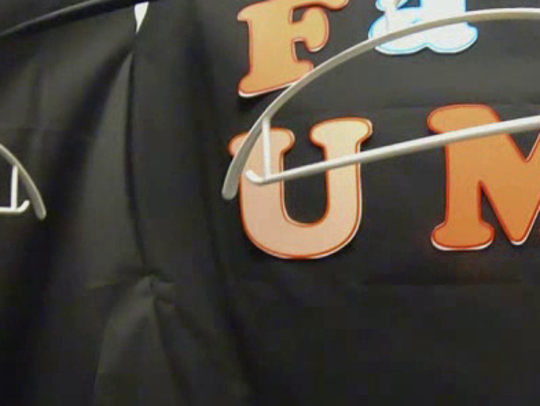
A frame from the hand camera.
Q1. Tell me how far it is between point (x=160, y=275) and point (x=106, y=61). (Unit: inches) Just the number.
A1. 27.5

Q2. How far is point (x=212, y=161) to point (x=460, y=229)? (Unit: inches) Just the number.
A2. 23.4

Q3. Not the pixel distance, the real one: how far is point (x=254, y=223) from point (x=470, y=260)? (Unit: inches) Just the number.
A3. 18.3

Q4. What's the front-to-back distance from point (x=419, y=390) to point (x=254, y=223), relative to the camera? (Unit: inches) Just the number.
A4. 7.5

Q5. Is point (x=106, y=61) less than 100 inches out from the lens? True or false?
A5. true

Q6. Checking: how far is point (x=212, y=161) from my camera right now? (Unit: inches) Just the number.
A6. 41.2

Q7. Could you estimate how far point (x=160, y=275) is from the camera? (Unit: inches) Just the number.
A7. 41.4

